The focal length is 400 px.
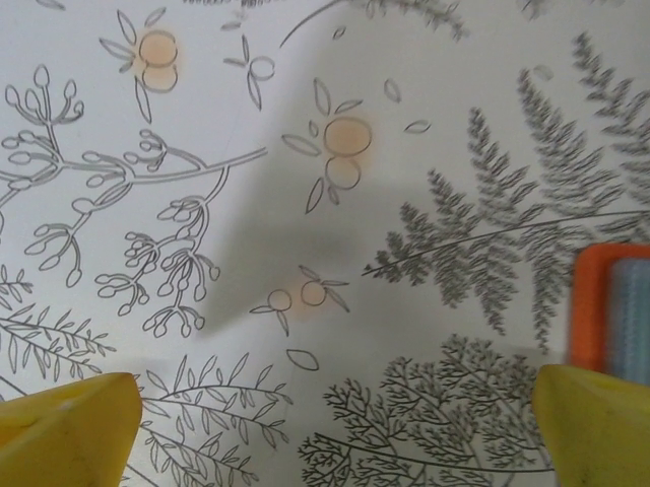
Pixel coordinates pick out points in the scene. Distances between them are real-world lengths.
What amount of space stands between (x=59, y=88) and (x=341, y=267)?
92mm

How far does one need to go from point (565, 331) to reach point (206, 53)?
12.4 centimetres

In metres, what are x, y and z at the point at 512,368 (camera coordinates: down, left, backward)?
(0.033, -0.049, -0.105)

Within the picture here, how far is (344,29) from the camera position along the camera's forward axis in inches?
4.33

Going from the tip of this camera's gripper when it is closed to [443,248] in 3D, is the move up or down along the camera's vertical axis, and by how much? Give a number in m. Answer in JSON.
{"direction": "up", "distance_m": 0.033}

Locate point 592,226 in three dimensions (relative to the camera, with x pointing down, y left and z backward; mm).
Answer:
(-5, -73, -108)

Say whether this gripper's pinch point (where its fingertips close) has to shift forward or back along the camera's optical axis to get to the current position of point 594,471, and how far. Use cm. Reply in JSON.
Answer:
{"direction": "back", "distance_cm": 2.0}

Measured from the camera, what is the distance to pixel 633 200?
108 mm

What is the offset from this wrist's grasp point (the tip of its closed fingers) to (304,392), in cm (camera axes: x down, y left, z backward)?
(0.5, 0.8, -1.1)

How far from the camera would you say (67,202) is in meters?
0.106

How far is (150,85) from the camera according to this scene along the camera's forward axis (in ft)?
0.356

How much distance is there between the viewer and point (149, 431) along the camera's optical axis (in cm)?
10.3

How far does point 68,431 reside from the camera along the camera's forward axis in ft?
0.233

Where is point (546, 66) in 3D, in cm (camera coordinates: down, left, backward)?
(-5.0, -6.1, -11.0)

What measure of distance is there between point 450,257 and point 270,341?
0.053 metres

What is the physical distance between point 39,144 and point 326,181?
0.079 meters

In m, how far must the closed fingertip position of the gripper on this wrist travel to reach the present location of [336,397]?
0.013

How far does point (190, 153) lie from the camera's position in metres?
0.108

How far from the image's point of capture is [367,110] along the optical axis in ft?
0.357

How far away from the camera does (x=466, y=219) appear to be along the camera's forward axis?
0.353 feet

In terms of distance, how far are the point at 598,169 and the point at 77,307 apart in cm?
14.7

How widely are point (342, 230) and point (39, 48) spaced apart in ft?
0.322
